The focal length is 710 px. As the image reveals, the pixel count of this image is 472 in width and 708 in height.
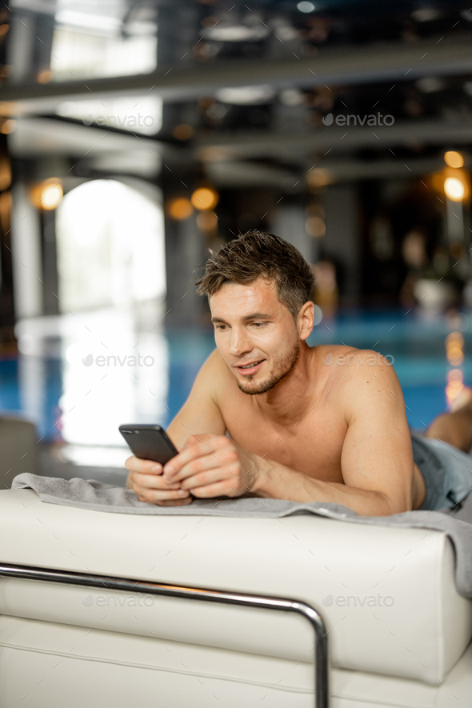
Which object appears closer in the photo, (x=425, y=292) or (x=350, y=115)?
(x=350, y=115)

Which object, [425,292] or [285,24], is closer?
[285,24]

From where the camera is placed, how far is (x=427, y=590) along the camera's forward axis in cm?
111

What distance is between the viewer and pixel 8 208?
36.4ft

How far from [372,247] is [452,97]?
427 inches

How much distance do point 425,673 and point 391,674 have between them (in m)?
0.06

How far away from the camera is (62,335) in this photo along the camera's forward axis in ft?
44.2

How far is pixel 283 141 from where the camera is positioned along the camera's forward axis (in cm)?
1341

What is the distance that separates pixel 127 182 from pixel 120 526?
1587 centimetres

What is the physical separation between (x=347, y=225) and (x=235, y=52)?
1382 cm

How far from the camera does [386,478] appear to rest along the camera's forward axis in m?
1.51

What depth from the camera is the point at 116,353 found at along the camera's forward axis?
9.83 meters

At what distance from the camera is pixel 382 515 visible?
4.72 ft

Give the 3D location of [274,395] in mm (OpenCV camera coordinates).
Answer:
(98, 107, 1845)

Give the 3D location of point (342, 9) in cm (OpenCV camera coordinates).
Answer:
(89, -290, 600)

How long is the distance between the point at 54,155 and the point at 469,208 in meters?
11.9

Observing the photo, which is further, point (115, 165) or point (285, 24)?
point (115, 165)

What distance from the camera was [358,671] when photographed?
1229 mm

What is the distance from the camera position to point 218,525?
1.28 metres

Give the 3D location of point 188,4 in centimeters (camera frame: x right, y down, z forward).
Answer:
(-39, -286, 585)

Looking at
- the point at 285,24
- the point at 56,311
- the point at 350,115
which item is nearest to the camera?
the point at 285,24

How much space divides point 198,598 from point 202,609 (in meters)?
0.05

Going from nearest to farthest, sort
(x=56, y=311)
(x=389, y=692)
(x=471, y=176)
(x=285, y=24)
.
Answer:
(x=389, y=692), (x=285, y=24), (x=56, y=311), (x=471, y=176)
